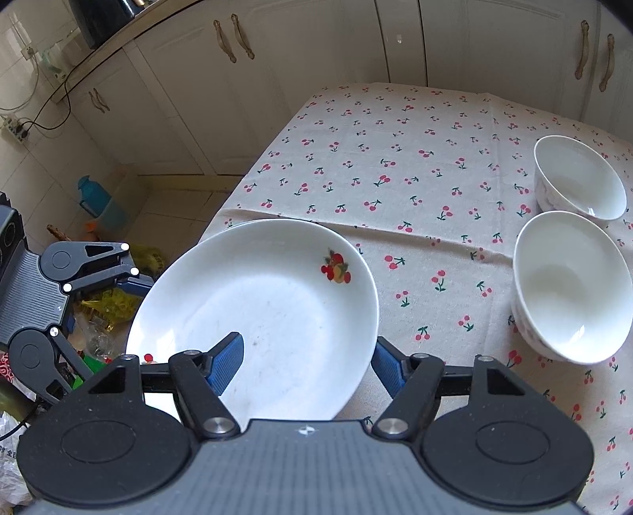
Q1. Report the depth value at point [101, 158]. [m] Reply in plain English.
A1. The camera sees point [101, 158] at a depth of 1.293 m.

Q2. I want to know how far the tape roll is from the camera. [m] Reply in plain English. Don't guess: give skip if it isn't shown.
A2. skip

Q3. Range to point [260, 252]? [m] Reply in plain English.
A3. The estimated depth of point [260, 252] from the camera is 0.213 m.

Q4. At which pixel can you see the blue jug, and how far away, in m? Don't guess: give skip if it isn't shown.
A4. [95, 198], 1.189 m

